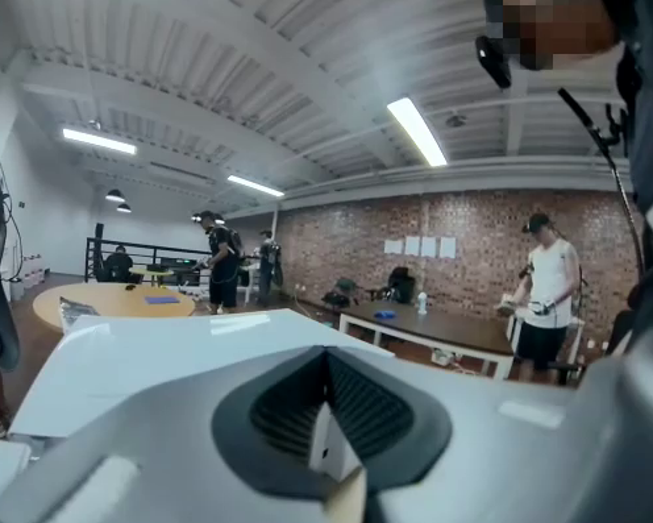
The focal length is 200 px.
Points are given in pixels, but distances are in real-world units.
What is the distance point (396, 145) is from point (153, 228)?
5.304 metres

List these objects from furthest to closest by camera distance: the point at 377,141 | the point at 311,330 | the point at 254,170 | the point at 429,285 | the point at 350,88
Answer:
the point at 254,170, the point at 429,285, the point at 377,141, the point at 350,88, the point at 311,330

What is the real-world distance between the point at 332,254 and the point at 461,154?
279.0 cm

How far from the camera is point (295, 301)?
14.050ft

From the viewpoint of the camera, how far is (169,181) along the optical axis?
3557mm

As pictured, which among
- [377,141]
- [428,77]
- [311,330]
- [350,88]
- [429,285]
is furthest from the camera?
[429,285]

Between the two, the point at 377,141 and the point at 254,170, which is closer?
the point at 377,141

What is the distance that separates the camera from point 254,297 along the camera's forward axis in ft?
13.309

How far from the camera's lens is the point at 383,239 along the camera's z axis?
320.6 centimetres

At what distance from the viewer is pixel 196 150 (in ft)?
9.654

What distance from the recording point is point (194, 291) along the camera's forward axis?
11.307 ft

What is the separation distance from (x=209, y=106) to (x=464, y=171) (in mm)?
3370

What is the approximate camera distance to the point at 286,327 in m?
0.366

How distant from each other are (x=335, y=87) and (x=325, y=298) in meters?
2.901

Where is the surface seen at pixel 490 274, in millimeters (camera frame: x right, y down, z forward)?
(2144, 196, 2205)

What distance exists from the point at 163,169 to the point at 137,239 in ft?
5.799

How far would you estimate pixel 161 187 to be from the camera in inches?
141.99

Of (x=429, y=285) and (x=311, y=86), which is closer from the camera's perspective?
(x=311, y=86)

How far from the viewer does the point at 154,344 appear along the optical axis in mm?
207

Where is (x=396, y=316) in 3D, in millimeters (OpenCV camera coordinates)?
(520, 411, 1411)

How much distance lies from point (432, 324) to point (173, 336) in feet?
4.641

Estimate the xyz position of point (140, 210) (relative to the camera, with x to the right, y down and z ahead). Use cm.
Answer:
(-422.5, -111.8, 338.5)

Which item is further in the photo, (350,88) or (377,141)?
(377,141)
